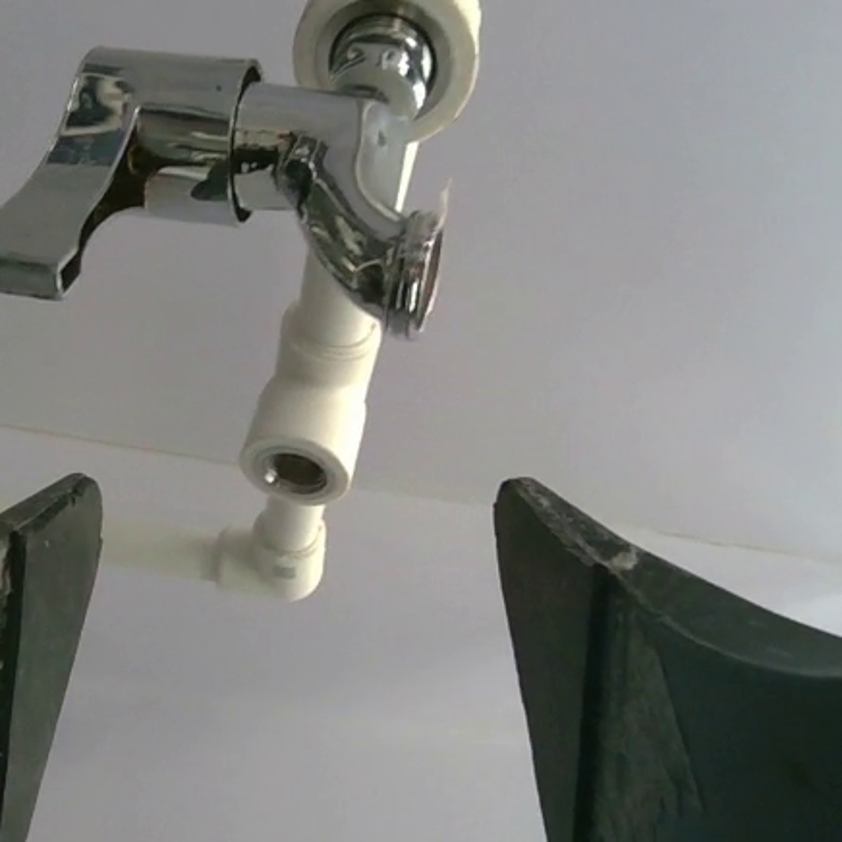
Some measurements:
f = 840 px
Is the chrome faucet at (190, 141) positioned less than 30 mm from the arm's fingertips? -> no
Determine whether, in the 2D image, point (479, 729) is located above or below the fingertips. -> below
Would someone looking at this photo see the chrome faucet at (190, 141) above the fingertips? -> yes
